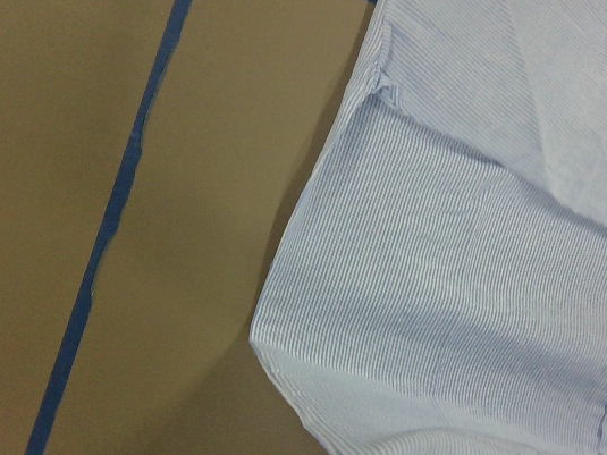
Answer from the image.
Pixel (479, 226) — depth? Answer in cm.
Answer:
Approximately 35.5 cm
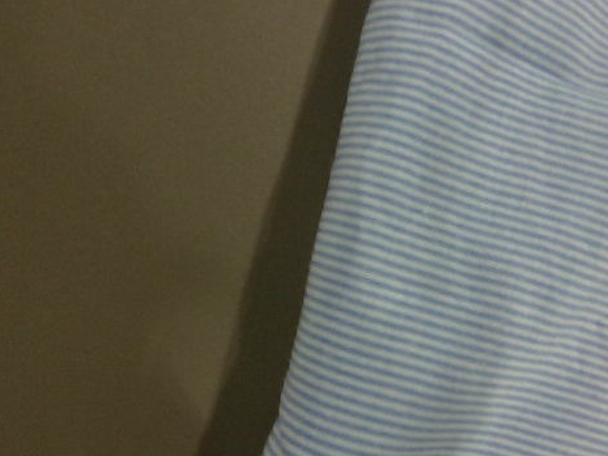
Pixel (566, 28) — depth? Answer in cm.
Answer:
Approximately 17.3 cm
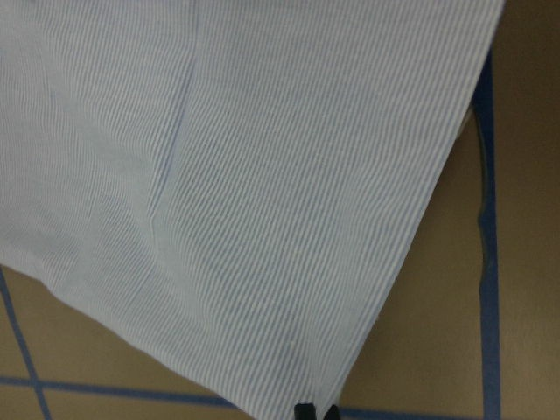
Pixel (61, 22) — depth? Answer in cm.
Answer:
Approximately 24.7 cm
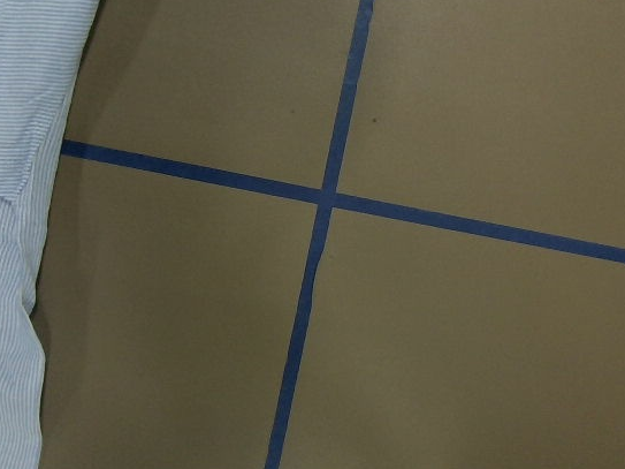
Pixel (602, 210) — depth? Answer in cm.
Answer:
Approximately 36.7 cm
